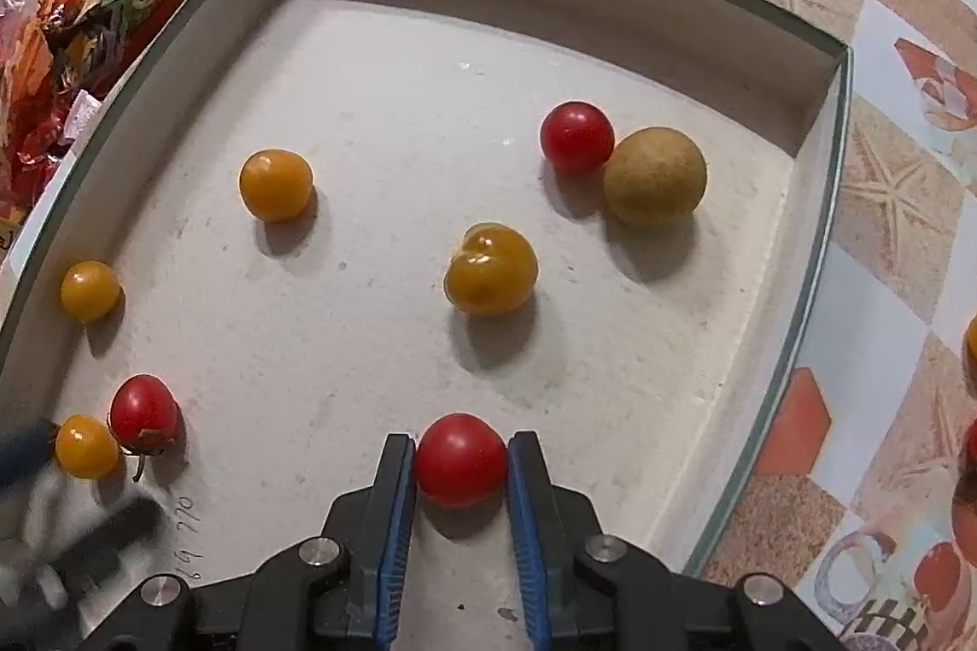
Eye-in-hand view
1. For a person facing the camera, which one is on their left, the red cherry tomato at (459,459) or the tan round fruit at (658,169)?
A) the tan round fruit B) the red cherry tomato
A)
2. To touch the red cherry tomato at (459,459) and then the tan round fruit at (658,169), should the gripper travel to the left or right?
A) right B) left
A)
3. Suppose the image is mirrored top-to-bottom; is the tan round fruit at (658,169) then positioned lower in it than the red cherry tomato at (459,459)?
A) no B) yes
B)
